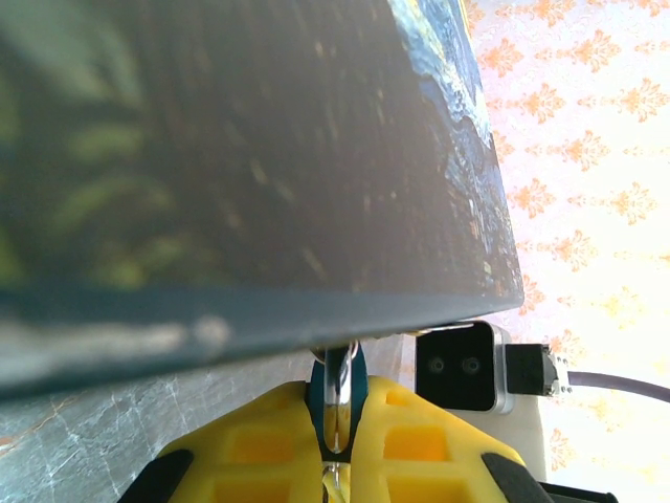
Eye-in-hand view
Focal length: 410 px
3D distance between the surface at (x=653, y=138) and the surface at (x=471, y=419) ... 0.565 m
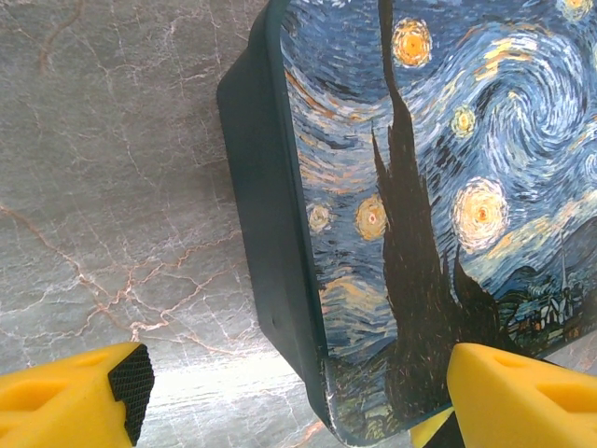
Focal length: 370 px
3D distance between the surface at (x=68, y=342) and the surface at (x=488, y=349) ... 0.144 m
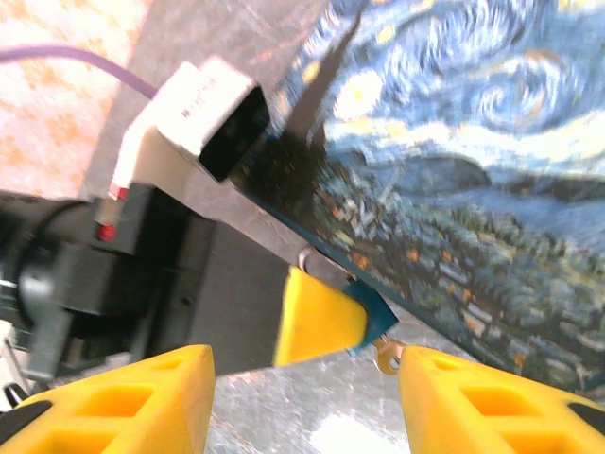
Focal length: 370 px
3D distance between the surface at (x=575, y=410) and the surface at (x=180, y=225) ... 0.127 m
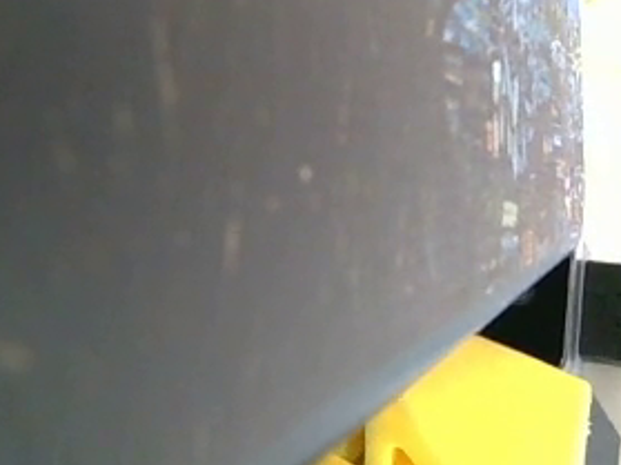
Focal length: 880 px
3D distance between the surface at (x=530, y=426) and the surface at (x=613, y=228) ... 0.550 m
